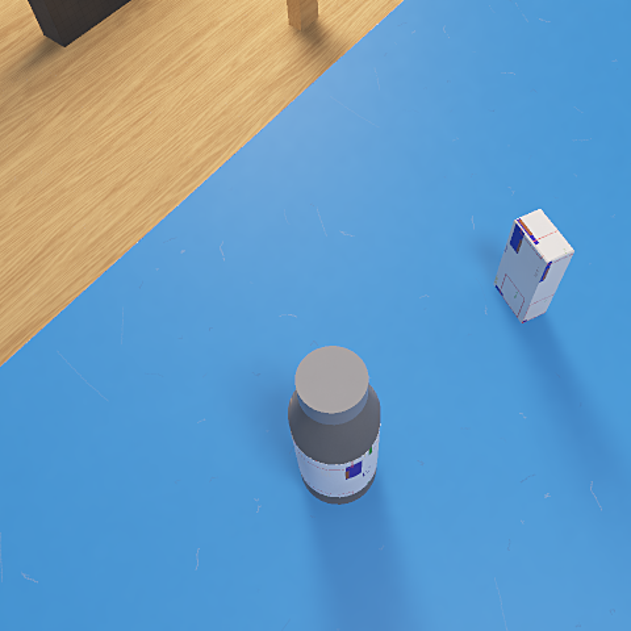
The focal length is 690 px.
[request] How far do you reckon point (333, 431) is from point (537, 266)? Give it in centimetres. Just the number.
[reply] 16.0
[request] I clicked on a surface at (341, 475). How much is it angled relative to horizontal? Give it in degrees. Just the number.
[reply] 90
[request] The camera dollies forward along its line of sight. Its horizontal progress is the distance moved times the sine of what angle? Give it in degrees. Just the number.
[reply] 30
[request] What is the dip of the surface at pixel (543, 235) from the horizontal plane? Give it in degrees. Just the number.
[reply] 0
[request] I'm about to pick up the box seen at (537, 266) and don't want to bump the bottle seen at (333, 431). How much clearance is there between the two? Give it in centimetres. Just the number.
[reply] 12.2
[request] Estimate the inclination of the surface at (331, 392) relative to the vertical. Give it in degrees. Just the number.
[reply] 90
